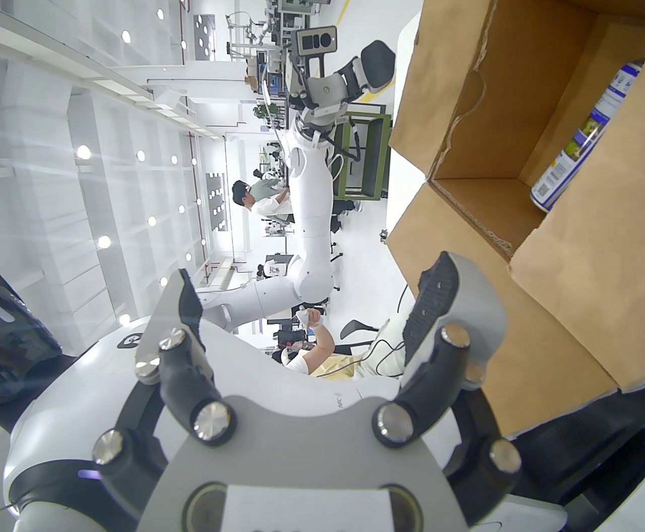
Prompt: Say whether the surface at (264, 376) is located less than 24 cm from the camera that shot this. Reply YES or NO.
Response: NO

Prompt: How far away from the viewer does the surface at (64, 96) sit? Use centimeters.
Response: approximately 347.6 cm

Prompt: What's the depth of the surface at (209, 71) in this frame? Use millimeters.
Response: approximately 5113 mm

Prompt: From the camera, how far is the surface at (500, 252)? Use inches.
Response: approximately 9.1 in

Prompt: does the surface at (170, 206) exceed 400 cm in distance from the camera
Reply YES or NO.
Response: YES

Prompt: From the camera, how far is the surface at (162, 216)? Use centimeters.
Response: approximately 560.0 cm

